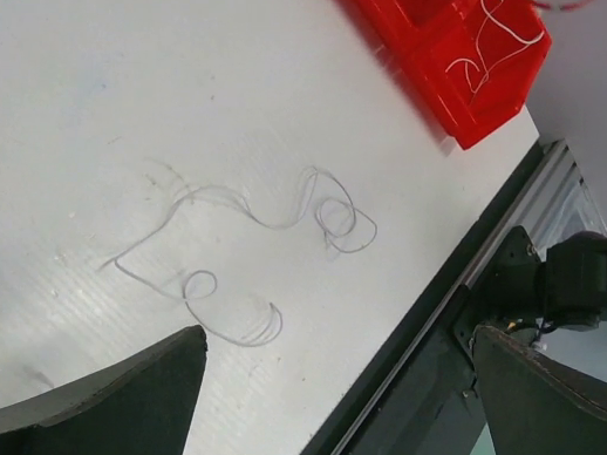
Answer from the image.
How far away does the red tray at pixel (429, 29) sit from the point where this was shot? I need it in inches. Roughly is fine. Just the number. 17
Which way, and how far, should the hand shift sideways to be centered on the red tray at pixel (429, 29)? I need it in inches. Roughly is fine. Just the number. Use signs: + is left. -3
